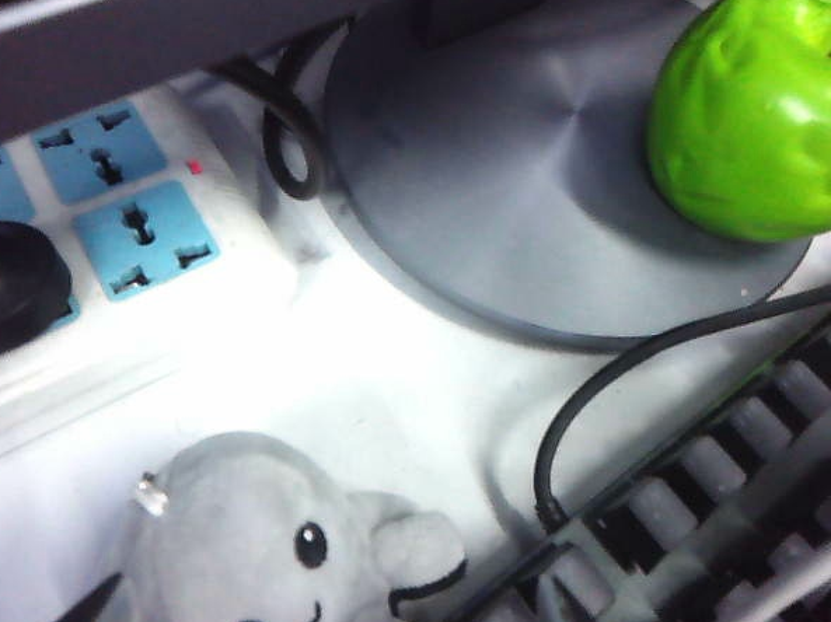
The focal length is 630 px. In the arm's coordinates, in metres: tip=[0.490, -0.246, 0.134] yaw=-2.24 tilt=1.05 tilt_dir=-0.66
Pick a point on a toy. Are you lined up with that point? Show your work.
Toy: at (252, 565)
Going straight down, the gripper lands at: (347, 617)
Error right in the picture ~ -0.017 m
Error up in the picture ~ 0.007 m
Picture right, in the arm's axes = (cos(yaw), sin(yaw)) = (cos(-2.24), sin(-2.24)) = (-0.620, -0.784)
Picture up, in the arm's axes = (-sin(yaw), cos(yaw)) = (0.784, -0.620)
Move = error right * picture right + error up * picture up = -0.017 * (-0.620, -0.784) + 0.007 * (0.784, -0.620) = (0.016, 0.009) m
Target = tip + move = (0.490, -0.246) + (0.016, 0.009) = (0.506, -0.237) m
Length of the move = sqrt(0.016**2 + 0.009**2) = 0.018 m
Lined up (within 0.02 m)? 0.018 < 0.02, so yes
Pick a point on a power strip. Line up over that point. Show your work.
Power strip: at (201, 303)
Going straight down, the gripper lands at: (347, 617)
Error right in the picture ~ -0.049 m
Error up in the picture ~ 0.086 m
Picture right, in the arm's axes = (cos(yaw), sin(yaw)) = (cos(-2.24), sin(-2.24)) = (-0.620, -0.784)
Picture up, in the arm's axes = (-sin(yaw), cos(yaw)) = (0.784, -0.620)
Move = error right * picture right + error up * picture up = -0.049 * (-0.620, -0.784) + 0.086 * (0.784, -0.620) = (0.098, -0.015) m
Target = tip + move = (0.490, -0.246) + (0.098, -0.015) = (0.588, -0.261) m
Length of the move = sqrt(0.098**2 + (-0.015)**2) = 0.099 m
Lined up to begin with (within 0.02 m)? 0.099 >= 0.02, so no
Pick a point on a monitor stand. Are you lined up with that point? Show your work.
Monitor stand: at (486, 151)
Going straight down, the gripper lands at: (347, 617)
Error right in the picture ~ 0.041 m
Error up in the picture ~ 0.166 m
Picture right, in the arm's axes = (cos(yaw), sin(yaw)) = (cos(-2.24), sin(-2.24)) = (-0.620, -0.784)
Picture up, in the arm's axes = (-sin(yaw), cos(yaw)) = (0.784, -0.620)
Move = error right * picture right + error up * picture up = 0.041 * (-0.620, -0.784) + 0.166 * (0.784, -0.620) = (0.105, -0.135) m
Target = tip + move = (0.490, -0.246) + (0.105, -0.135) = (0.595, -0.381) m
Length of the move = sqrt(0.105**2 + (-0.135)**2) = 0.171 m
Lined up (within 0.02 m)? 0.171 >= 0.02, so no
